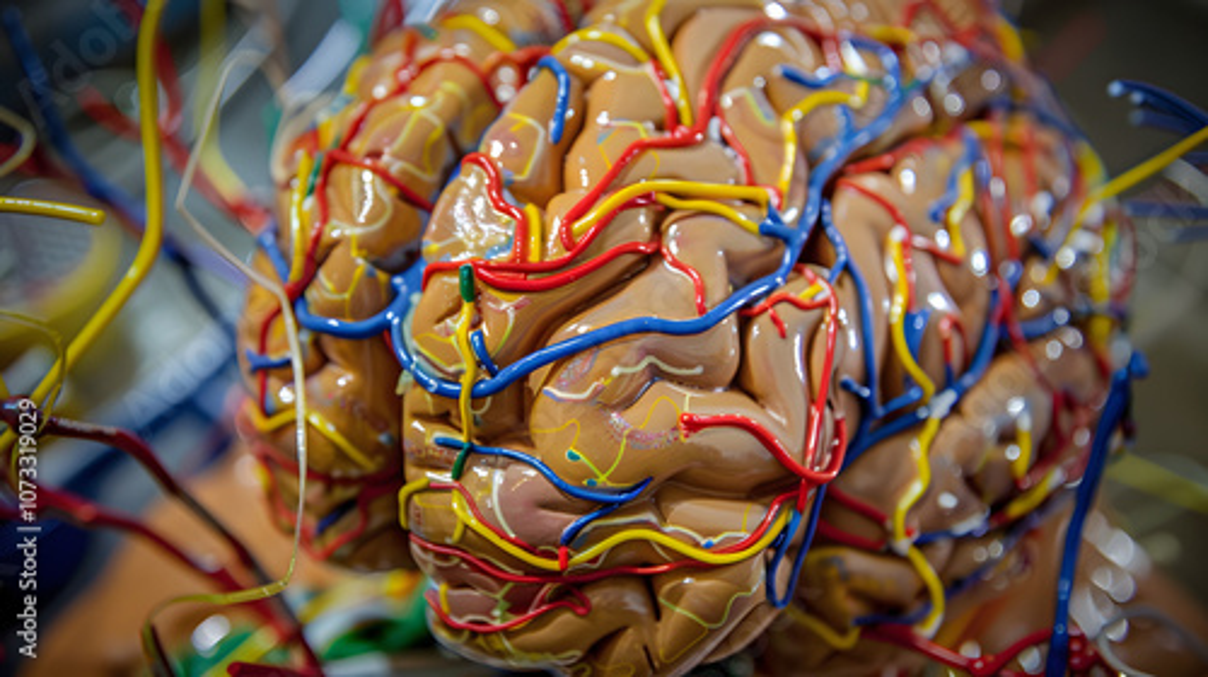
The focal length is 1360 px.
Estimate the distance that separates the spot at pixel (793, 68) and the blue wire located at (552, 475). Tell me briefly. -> 9.1 cm
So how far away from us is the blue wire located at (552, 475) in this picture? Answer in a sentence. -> The camera is 22.7 cm from the blue wire located at (552, 475).
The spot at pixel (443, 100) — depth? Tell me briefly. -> Close to 25.1 cm.
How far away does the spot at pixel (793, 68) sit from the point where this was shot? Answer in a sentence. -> The spot at pixel (793, 68) sits about 25.6 cm away.
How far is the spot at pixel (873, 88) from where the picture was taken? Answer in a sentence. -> The spot at pixel (873, 88) sits about 26.5 cm away.
